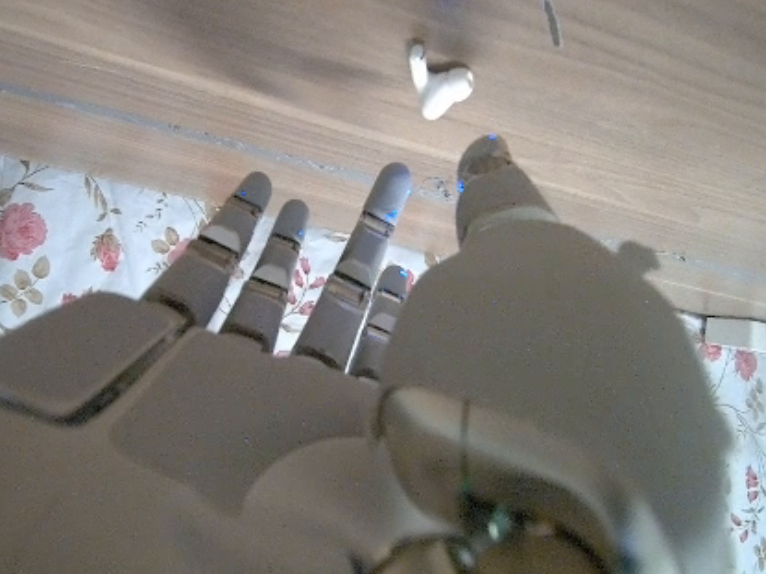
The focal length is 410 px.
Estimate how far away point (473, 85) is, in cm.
17.2
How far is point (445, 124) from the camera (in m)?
0.21
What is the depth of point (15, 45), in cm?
21.1
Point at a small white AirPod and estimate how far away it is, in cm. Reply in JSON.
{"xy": [442, 87], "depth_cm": 16.5}
